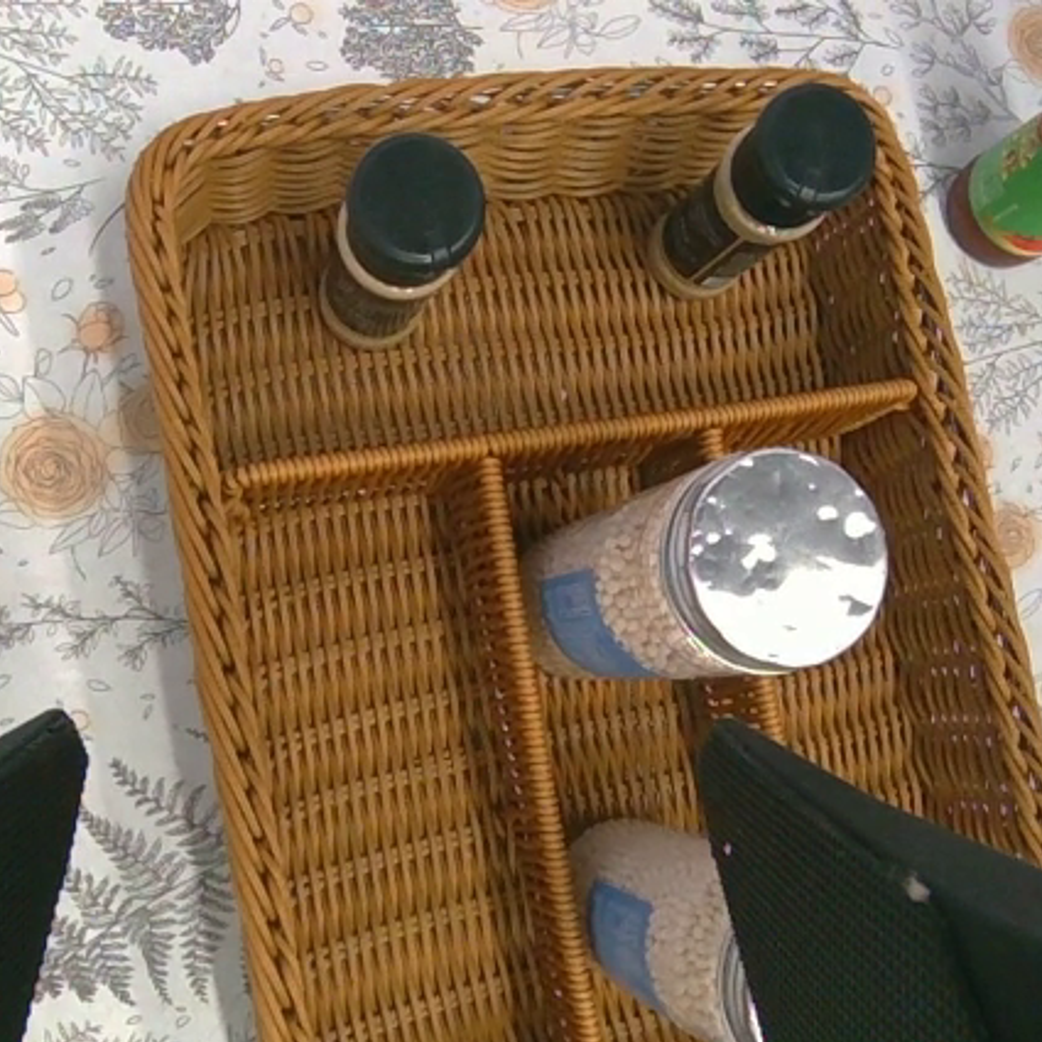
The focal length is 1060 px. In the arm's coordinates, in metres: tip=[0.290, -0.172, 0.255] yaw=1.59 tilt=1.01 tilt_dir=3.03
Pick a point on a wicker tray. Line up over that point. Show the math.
Wicker tray: at (378, 467)
Where the gripper would land: (262, 731)
Error right in the picture: about 0.032 m
Error up in the picture: about 0.085 m
Picture right, in the arm's axes = (cos(yaw), sin(yaw)) = (cos(1.59), sin(1.59)) = (-0.019, 1.000)
Picture up, in the arm's axes = (-sin(yaw), cos(yaw)) = (-1.000, -0.019)
Move = error right * picture right + error up * picture up = 0.032 * (-0.019, 1.000) + 0.085 * (-1.000, -0.019) = (-0.086, 0.030) m
Target = tip + move = (0.290, -0.172) + (-0.086, 0.030) = (0.204, -0.142) m
Length of the move = sqrt((-0.086)^2 + 0.030^2) = 0.091 m
Lined up to begin with (within 0.02 m)? 0.091 >= 0.02, so no
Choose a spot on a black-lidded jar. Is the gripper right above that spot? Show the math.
Black-lidded jar: at (790, 172)
Where the gripper would land: (262, 731)
Error right in the picture: about 0.151 m
Error up in the picture: about 0.173 m
Picture right, in the arm's axes = (cos(yaw), sin(yaw)) = (cos(1.59), sin(1.59)) = (-0.019, 1.000)
Picture up, in the arm's axes = (-sin(yaw), cos(yaw)) = (-1.000, -0.019)
Move = error right * picture right + error up * picture up = 0.151 * (-0.019, 1.000) + 0.173 * (-1.000, -0.019) = (-0.176, 0.148) m
Target = tip + move = (0.290, -0.172) + (-0.176, 0.148) = (0.114, -0.024) m
Length of the move = sqrt((-0.176)^2 + 0.148^2) = 0.230 m
Lined up (within 0.02 m)? 0.230 >= 0.02, so no
